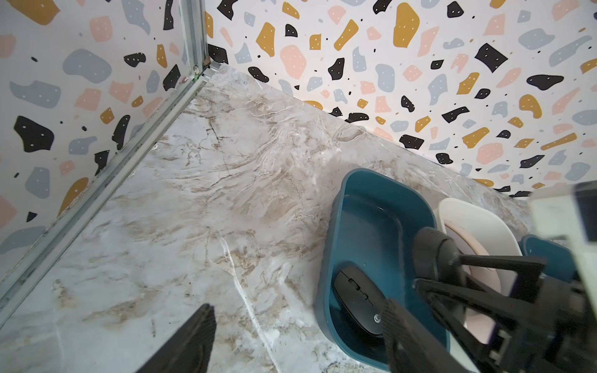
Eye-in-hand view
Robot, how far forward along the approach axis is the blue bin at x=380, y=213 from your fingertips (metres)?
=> About 0.264 metres, forward only.
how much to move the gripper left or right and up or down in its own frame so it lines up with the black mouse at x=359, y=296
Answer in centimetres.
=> The gripper should go 8.6 centimetres right and 15.1 centimetres down.
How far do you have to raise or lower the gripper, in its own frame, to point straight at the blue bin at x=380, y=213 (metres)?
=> For the arm to point straight at the blue bin at x=380, y=213, its up/down shift in the gripper frame is 0.113 metres down.
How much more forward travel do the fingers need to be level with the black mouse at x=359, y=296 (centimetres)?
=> Estimated 12.9 centimetres.
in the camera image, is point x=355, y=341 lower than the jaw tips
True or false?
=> True.
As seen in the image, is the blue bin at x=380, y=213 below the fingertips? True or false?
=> False.
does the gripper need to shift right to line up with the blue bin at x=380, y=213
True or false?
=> True.
